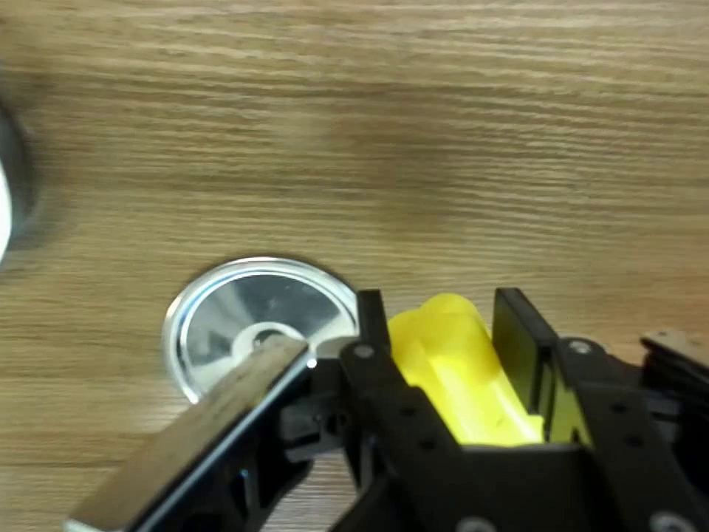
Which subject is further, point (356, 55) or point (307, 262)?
point (307, 262)

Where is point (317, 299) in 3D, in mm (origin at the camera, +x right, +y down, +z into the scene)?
(-17, 15, 248)

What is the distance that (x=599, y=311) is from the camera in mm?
258

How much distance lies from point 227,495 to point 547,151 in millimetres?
191

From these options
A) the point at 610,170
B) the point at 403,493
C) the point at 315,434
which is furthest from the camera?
the point at 610,170

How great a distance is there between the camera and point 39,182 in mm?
227

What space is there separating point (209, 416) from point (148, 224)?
0.154m

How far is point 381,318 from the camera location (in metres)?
0.147

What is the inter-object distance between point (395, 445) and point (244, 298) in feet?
0.563

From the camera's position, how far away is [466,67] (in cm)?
21.1

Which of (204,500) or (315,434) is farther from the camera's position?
(315,434)

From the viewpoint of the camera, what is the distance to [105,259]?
242 millimetres

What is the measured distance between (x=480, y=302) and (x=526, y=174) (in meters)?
0.063

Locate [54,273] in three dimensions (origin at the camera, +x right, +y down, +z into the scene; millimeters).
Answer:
(-135, 3, 244)

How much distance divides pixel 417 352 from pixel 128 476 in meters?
0.094

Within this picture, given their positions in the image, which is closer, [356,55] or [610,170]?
[356,55]

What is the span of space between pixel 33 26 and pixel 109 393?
169 millimetres

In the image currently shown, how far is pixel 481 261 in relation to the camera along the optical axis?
246mm

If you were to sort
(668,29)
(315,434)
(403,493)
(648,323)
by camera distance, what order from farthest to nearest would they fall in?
(648,323)
(668,29)
(315,434)
(403,493)

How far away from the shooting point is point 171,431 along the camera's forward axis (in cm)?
9.7

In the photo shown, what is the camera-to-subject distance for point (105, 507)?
8.1 cm

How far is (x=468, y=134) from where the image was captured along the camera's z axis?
0.222 metres

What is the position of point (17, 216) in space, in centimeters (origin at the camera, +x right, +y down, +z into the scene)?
(-13.6, -2.0, 21.9)
